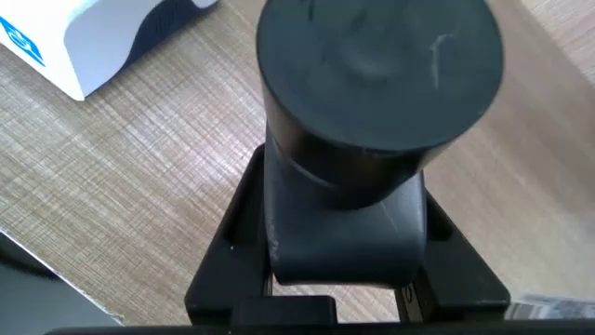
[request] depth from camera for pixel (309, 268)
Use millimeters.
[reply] 71 mm
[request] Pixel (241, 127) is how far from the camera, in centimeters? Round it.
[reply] 18 cm
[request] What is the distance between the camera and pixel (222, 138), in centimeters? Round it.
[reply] 17 cm
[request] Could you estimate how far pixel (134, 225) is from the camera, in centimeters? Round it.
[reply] 15 cm
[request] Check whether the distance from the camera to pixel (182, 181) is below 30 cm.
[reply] yes
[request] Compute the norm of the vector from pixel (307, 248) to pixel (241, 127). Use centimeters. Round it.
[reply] 12 cm
